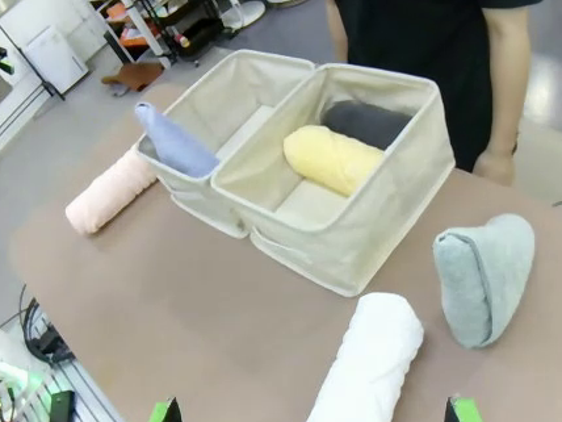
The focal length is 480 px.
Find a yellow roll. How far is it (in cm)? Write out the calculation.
Location: (322, 155)
Opposite edges: (319, 182), (338, 134)
Apparent size = sqrt((338 - 319)^2 + (182 - 134)^2) = 52 px
True size ≈ 7.8 cm
Depth = focal length * true size / apparent size = 480 * 7.8 / 52 = 72.0 cm
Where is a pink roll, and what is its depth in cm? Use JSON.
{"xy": [121, 184], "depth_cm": 87.1}
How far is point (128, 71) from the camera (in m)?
3.207
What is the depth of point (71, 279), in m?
0.867
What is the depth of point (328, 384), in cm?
50.6
